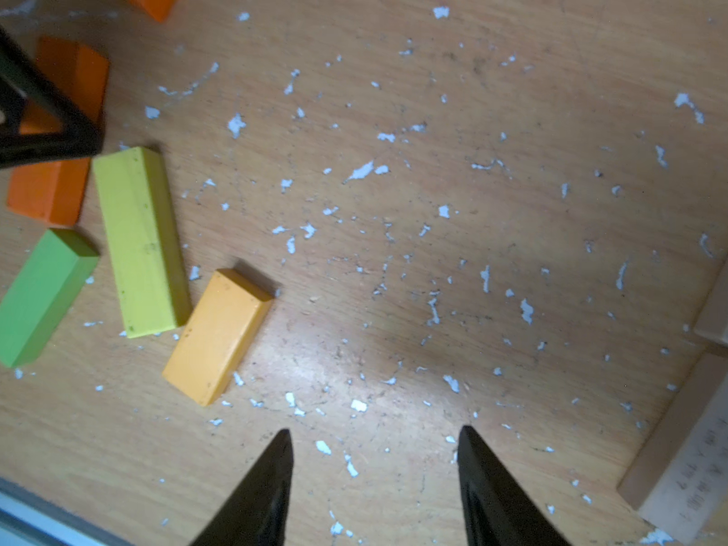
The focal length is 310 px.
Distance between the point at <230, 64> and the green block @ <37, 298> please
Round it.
approximately 6 in

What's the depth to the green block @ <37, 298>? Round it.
approximately 7 in

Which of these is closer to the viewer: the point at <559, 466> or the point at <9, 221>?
the point at <559, 466>

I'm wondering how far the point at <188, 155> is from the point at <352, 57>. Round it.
approximately 4 in

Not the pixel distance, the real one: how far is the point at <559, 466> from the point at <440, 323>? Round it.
approximately 3 in

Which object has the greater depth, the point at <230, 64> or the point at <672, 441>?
the point at <230, 64>

